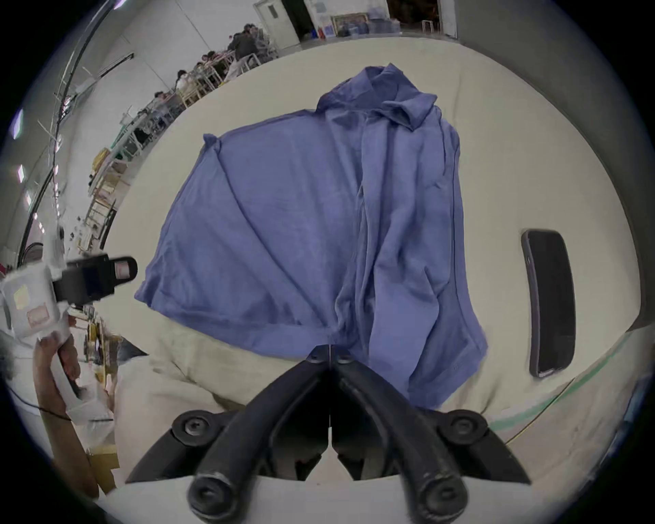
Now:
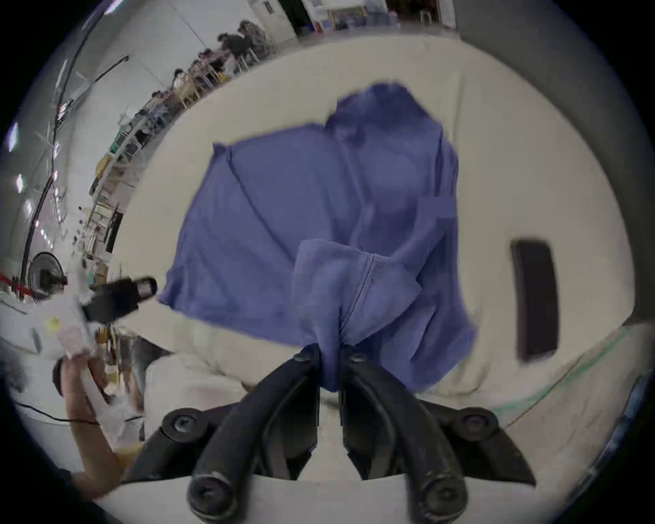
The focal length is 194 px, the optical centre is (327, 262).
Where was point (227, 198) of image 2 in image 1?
[211, 188]
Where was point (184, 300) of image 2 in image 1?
[160, 298]
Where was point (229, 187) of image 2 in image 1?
[214, 177]
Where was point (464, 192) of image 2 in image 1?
[470, 180]
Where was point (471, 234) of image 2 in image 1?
[480, 225]
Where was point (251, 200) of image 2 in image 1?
[234, 188]
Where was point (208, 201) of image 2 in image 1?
[193, 192]
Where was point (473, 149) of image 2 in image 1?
[477, 138]
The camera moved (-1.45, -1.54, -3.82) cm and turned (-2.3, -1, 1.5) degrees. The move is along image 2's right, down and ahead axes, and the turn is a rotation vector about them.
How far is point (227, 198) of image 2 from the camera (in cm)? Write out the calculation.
Match in image 1: (211, 188)
Lens distortion: too large to triangulate
Depth ≈ 32.6 cm
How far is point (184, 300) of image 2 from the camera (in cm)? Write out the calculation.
Match in image 1: (160, 298)
Lens distortion: too large to triangulate
Depth ≈ 28.9 cm
